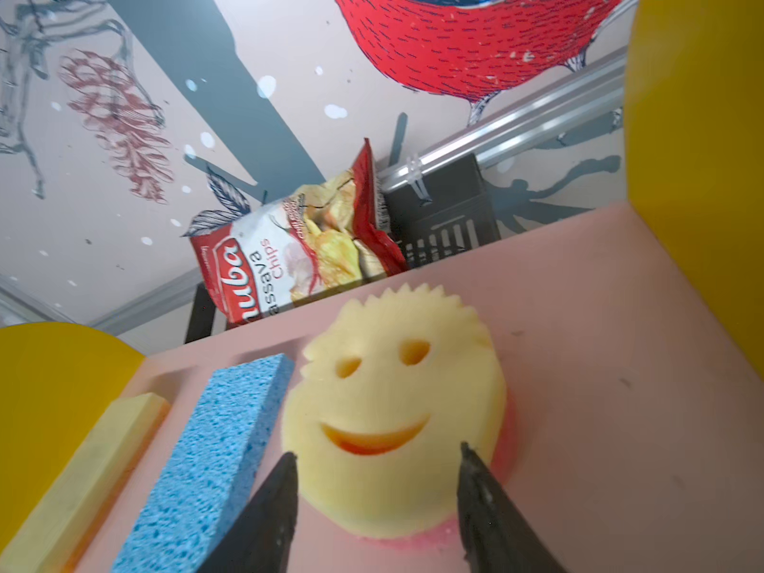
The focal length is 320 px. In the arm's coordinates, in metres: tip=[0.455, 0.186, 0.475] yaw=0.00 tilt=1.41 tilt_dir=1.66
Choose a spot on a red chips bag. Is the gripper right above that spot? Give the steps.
Red chips bag: pixel (269, 268)
Going straight down, the gripper lands at: (409, 497)
Error right in the image ≈ -0.155 m
Error up in the image ≈ 0.244 m
Image right, in the arm's axes = (cos(yaw), sin(yaw)) = (cos(0.00), sin(0.00)) = (1.000, 0.000)
Image up, in the arm's axes = (-sin(yaw), cos(yaw)) = (0.000, 1.000)
Move = error right × image right + error up × image up = -0.155 × (1.000, 0.000) + 0.244 × (0.000, 1.000) = (-0.155, 0.244) m
New position = tip + move = (0.455, 0.186) + (-0.155, 0.244) = (0.300, 0.430) m
Length of the move = √((-0.155)² + 0.244²) = 0.289 m
Lined up (within 0.02 m)? 0.289 ≥ 0.02, so no
